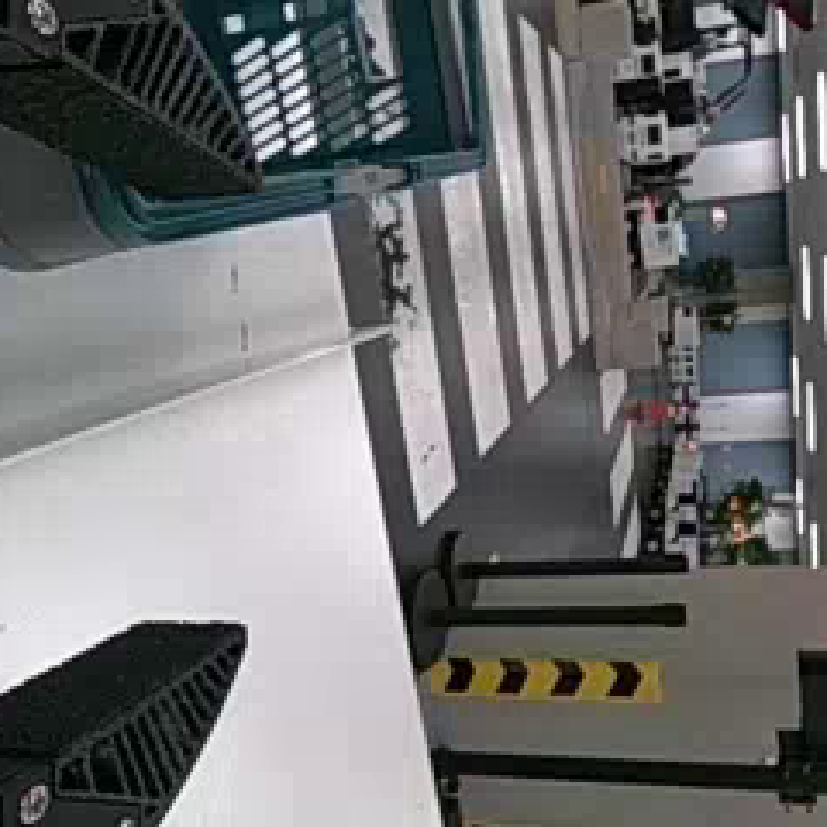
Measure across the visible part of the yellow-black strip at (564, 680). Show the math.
Physical span ≈ 78.1 cm
Endpoints: (429, 680), (659, 680)
Span in pixels = 659 − 429 = 230 px
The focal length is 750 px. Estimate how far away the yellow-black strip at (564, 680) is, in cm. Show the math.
Depth = focal length × physical span / span in pixels = 750 × 78.1 / 230 = 254.7 cm
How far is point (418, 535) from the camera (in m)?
2.587
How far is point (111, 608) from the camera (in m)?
0.349
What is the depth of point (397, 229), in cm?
256.1
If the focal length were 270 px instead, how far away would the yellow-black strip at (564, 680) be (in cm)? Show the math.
Depth = focal length × physical span / span in pixels = 270 × 78.1 / 230 = 91.7 cm
